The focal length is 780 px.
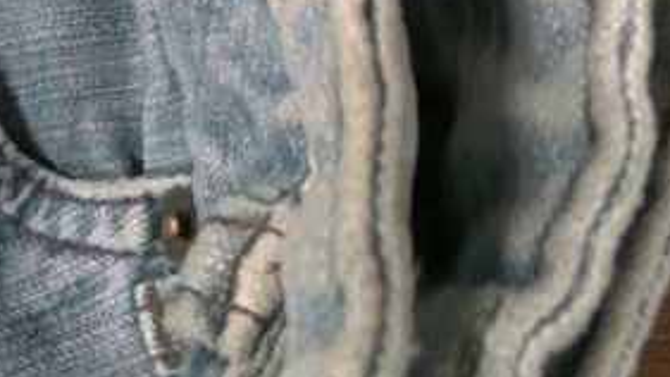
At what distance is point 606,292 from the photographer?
0.072m

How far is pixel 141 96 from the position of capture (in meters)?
0.131

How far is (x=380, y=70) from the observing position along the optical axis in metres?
0.075

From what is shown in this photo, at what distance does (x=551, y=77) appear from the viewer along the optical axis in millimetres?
78

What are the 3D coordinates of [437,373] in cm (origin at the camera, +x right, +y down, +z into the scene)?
(0.9, 1.6, 7.1)

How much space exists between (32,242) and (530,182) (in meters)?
0.088

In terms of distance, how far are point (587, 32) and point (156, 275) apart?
0.077m

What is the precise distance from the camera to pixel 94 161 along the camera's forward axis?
13.1 centimetres

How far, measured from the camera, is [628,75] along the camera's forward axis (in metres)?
0.073

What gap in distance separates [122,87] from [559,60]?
0.081 metres

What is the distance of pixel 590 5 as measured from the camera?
0.247 feet

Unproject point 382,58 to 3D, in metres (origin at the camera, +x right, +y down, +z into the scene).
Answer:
(0.005, -0.013, 0.075)

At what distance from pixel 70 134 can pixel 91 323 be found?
3.2 cm

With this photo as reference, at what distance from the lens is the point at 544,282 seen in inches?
2.79

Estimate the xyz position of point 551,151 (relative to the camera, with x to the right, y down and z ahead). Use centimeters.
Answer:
(2.1, -0.4, 7.6)

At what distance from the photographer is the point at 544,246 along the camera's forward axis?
0.072 metres
